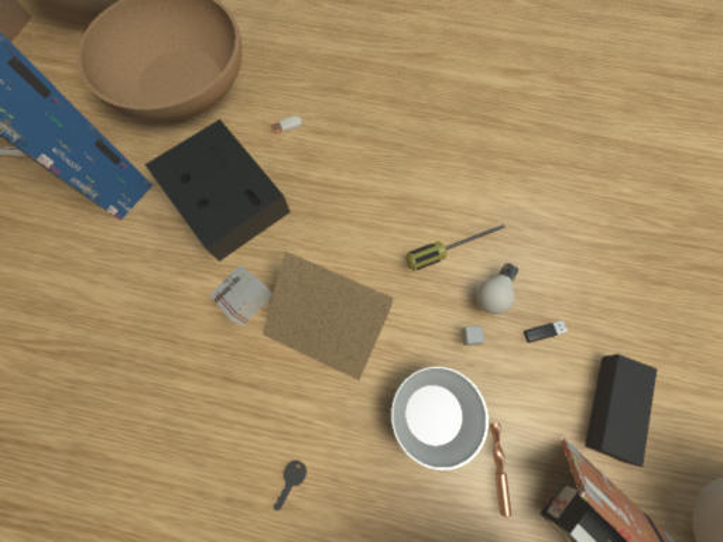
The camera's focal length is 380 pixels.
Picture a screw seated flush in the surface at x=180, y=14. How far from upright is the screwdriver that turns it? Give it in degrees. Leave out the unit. 59
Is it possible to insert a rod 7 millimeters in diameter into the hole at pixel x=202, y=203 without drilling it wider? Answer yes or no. Yes.
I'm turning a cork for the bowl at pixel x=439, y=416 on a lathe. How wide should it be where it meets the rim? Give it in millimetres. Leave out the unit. 84
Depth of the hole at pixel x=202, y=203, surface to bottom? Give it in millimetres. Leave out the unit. 11
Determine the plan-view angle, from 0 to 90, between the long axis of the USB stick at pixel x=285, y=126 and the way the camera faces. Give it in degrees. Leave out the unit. 70
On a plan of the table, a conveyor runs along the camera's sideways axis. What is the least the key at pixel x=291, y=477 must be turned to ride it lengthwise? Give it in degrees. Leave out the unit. 62
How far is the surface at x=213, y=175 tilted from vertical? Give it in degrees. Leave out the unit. 90
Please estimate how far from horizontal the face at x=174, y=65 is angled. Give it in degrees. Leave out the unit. 0
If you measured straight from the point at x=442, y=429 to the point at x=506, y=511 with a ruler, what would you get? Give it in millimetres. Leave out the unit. 86
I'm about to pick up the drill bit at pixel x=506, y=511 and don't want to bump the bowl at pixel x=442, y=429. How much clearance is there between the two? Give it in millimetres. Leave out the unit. 22
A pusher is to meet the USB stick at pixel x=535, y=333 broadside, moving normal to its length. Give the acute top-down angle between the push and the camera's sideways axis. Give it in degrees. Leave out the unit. 76
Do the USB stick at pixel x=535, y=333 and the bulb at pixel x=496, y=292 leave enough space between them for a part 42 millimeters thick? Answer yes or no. No.
